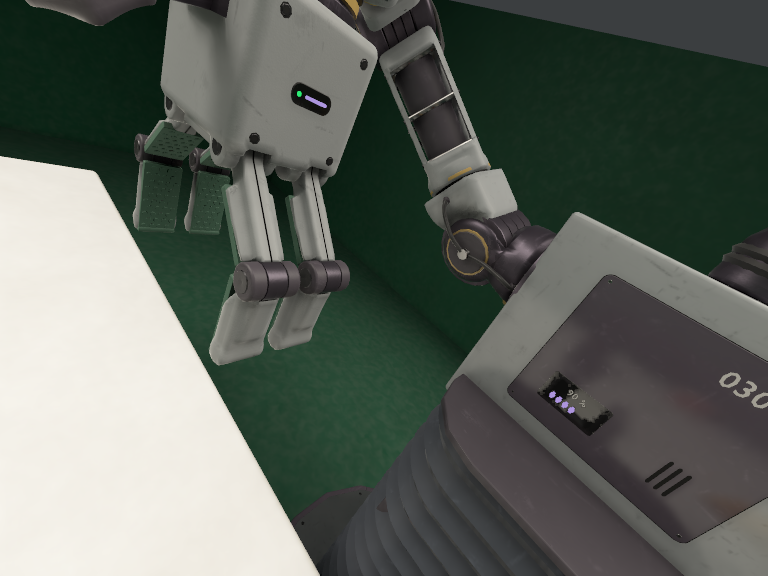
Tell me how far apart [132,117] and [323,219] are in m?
3.777

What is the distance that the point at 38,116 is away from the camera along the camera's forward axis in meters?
2.447

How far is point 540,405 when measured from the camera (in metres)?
0.386

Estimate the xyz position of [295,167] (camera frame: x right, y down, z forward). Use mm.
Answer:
(-40, -54, 142)

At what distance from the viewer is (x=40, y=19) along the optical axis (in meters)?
2.191

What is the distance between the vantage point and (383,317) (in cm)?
246.1

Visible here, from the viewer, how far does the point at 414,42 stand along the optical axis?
421 millimetres

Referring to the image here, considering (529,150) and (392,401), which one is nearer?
(392,401)

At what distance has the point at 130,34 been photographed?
2513mm

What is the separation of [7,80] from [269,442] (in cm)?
322.5

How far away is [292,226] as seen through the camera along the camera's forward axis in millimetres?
150

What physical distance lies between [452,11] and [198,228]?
3.089 metres

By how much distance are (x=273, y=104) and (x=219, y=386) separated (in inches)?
59.16

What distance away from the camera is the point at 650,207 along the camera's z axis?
178.9 centimetres

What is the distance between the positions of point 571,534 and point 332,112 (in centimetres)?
40.3

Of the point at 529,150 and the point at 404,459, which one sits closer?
the point at 404,459

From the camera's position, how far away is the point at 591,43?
6.228ft

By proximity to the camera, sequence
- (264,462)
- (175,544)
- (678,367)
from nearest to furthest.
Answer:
(678,367), (175,544), (264,462)

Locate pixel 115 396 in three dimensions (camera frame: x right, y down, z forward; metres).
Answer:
(-0.377, 0.153, 0.442)

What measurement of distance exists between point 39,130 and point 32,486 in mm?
3514

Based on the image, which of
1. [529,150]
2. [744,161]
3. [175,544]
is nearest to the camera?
[175,544]

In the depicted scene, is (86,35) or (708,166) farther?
(86,35)

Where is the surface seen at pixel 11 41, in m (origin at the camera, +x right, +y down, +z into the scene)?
(-2.564, -1.697, 2.166)
